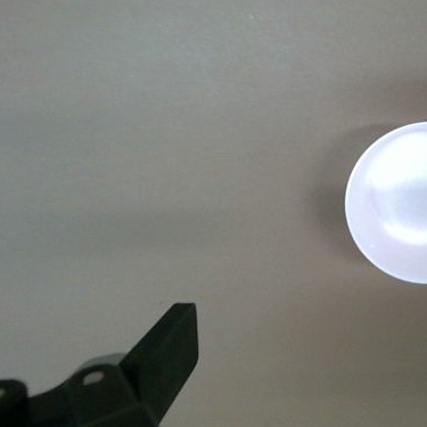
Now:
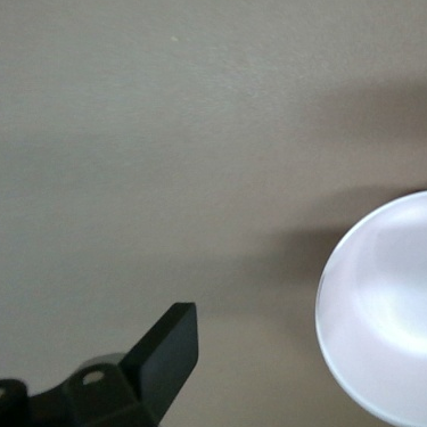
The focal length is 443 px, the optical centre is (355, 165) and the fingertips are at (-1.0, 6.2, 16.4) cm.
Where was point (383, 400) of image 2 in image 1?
[391, 266]
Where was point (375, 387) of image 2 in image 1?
[385, 259]
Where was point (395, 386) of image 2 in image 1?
[398, 260]
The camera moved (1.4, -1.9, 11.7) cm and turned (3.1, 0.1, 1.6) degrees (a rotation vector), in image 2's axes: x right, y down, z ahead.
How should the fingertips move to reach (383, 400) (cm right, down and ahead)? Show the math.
Same point in image 1: (391, 266)
Lens distortion: small
Corrected for the turn = (391, 266) rotated by (-3.1, -0.1, -1.6) degrees = (394, 290)
Parallax in y = 290 - 400 = -110 px
Pixels from centre = 290 - 165 = 125 px
Depth = (focal length · move down - pixels from centre · move ahead) / parallax = (443 · (-1.9) - 125 · 11.7) / (-110) = (-841.7 - 1462.5) / (-110) = -2304.2 / (-110) = 20.9 cm
Right of the camera = (x - centre x) · depth / focal length = (383 - 355) · 20.9 / 443 = 1.3 cm
Down from the camera = (y - centre y) · depth / focal length = (400 - 165) · 20.9 / 443 = 11.1 cm
Offset = (right, down, depth) - fingertips = (1.3, 11.1, 20.9) - (-1.0, 6.2, 16.4) = (2.3, 4.9, 4.5) cm
Between the fingers? no
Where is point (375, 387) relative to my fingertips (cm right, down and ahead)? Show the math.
Same point in image 1: (385, 259)
Lens distortion: small
Corrected for the turn = (385, 259) rotated by (-3.1, -0.1, -1.6) degrees = (388, 283)
Parallax in y = 283 - 387 = -104 px
Pixels from centre = 283 - 165 = 118 px
Depth = (focal length · move down - pixels from centre · move ahead) / parallax = (443 · (-1.9) - 118 · 11.7) / (-104) = (-841.7 - 1380.6) / (-104) = -2222.3 / (-104) = 21.4 cm
Right of the camera = (x - centre x) · depth / focal length = (375 - 355) · 21.4 / 443 = 1.0 cm
Down from the camera = (y - centre y) · depth / focal length = (387 - 165) · 21.4 / 443 = 10.7 cm
Offset = (right, down, depth) - fingertips = (1.0, 10.7, 21.4) - (-1.0, 6.2, 16.4) = (2.0, 4.5, 5.0) cm
Between the fingers? no
